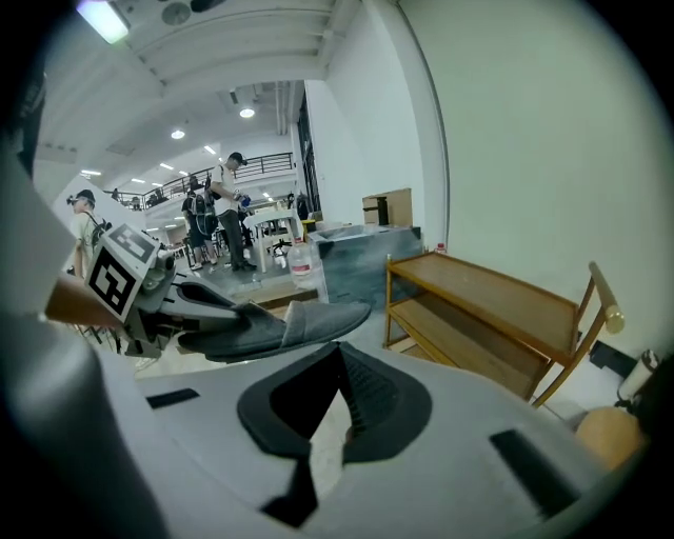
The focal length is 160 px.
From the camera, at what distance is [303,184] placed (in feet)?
17.91

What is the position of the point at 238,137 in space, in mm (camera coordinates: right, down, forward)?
(-4060, -5048, 4638)

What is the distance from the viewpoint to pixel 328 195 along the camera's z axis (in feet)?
7.64

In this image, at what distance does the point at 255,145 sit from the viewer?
5.01 meters

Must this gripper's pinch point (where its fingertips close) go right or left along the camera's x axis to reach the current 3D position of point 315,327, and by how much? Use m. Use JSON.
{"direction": "left", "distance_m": 0.025}

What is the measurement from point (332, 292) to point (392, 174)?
0.79 m

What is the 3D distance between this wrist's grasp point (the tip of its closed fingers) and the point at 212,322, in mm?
154

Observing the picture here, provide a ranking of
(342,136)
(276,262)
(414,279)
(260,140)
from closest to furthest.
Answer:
(414,279)
(342,136)
(276,262)
(260,140)

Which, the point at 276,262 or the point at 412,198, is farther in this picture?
the point at 276,262

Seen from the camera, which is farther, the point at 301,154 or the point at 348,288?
the point at 301,154

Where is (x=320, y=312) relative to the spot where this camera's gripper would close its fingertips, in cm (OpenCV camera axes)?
(-2.0, 1.3, 10.4)

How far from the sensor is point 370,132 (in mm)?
938

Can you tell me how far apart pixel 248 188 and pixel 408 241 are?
7.03 m

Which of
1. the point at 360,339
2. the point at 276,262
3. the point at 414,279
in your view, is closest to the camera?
the point at 414,279

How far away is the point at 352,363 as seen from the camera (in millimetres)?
84

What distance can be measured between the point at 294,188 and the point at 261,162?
174.8 centimetres

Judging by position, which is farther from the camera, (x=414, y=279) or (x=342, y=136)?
(x=342, y=136)

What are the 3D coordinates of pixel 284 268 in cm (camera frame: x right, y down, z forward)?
(-74.0, 6.4, 203.1)

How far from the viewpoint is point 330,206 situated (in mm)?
2372

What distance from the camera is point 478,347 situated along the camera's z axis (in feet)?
1.41

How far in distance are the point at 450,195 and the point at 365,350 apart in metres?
0.92

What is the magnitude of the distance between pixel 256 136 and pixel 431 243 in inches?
296.30

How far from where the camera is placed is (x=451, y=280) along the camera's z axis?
48.0 centimetres

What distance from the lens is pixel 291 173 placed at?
19.171 feet

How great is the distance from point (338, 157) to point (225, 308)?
1915mm

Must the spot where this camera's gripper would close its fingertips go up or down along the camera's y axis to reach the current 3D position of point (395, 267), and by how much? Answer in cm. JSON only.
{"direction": "up", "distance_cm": 3.8}

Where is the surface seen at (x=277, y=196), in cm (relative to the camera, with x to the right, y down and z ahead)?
(-260.7, -280.5, 599.7)
